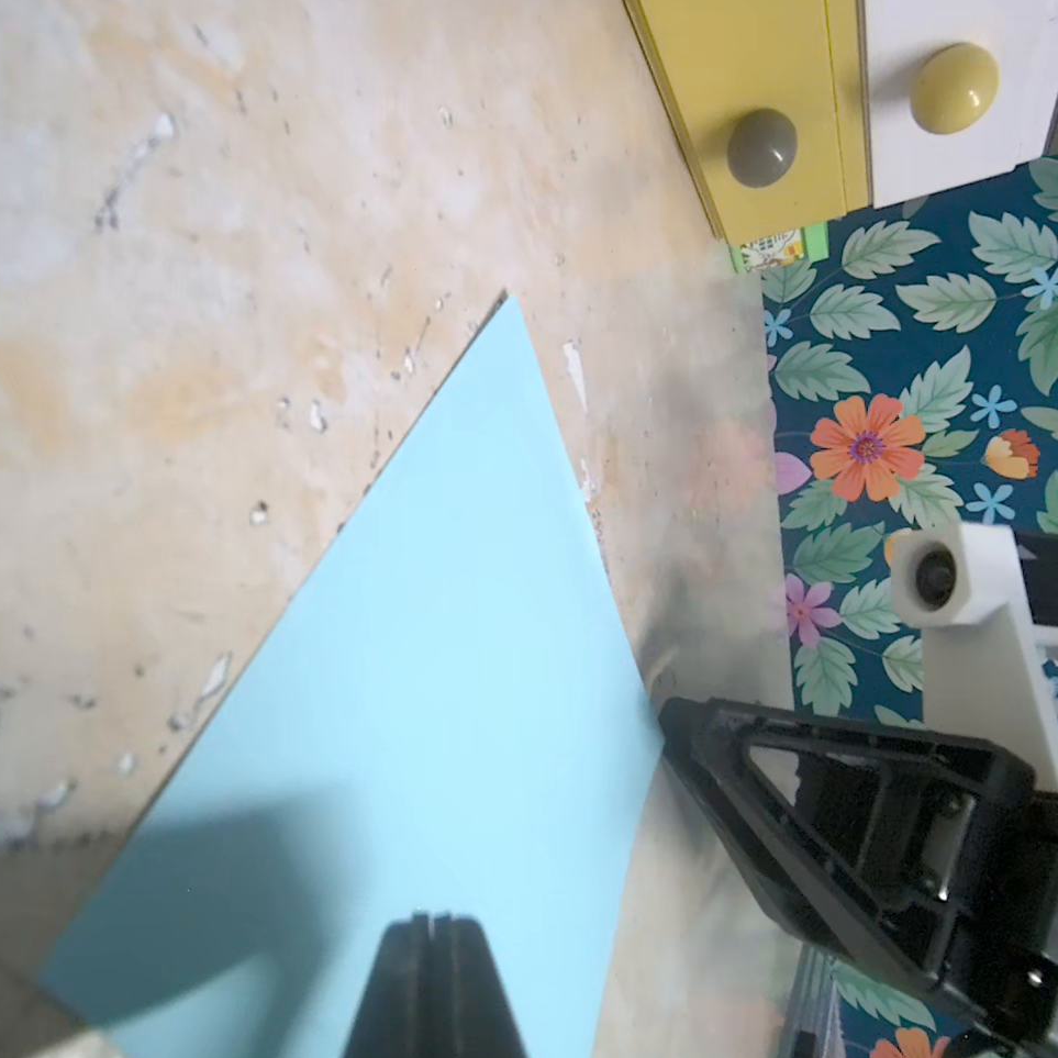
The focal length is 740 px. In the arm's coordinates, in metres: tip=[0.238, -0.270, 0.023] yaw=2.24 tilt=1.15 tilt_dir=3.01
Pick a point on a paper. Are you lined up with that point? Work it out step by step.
Paper: pixel (430, 746)
Spot straight below the gripper: (344, 933)
Gap right in the image ≈ 0.020 m
Gap up in the image ≈ 0.024 m
Image right, in the arm's axes = (cos(yaw), sin(yaw)) = (cos(2.24), sin(2.24)) = (-0.620, 0.784)
Image up, in the arm's axes = (-sin(yaw), cos(yaw)) = (-0.784, -0.620)
Move = gap right × image right + gap up × image up = 0.020 × (-0.620, 0.784) + 0.024 × (-0.784, -0.620) = (-0.031, 0.001) m
Goal = tip + move = (0.238, -0.270) + (-0.031, 0.001) = (0.207, -0.269) m
Length of the move = √((-0.031)² + 0.001²) = 0.031 m
Lined up (within 0.02 m)? 0.031 ≥ 0.02, so no
